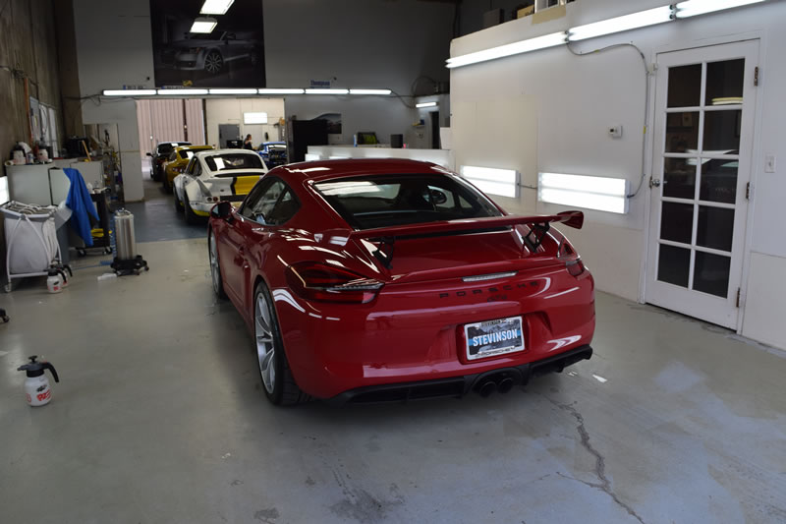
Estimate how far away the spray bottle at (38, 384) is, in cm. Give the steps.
Endpoints: (32, 355), (47, 404)
True size: about 28.9 cm
Apparent size = sqrt((47 - 32)^2 + (404 - 355)^2) = 51 px
Focal length: about 620 px
Distance = focal length * true size / apparent size = 620 * 28.9 / 51 = 351.3 cm
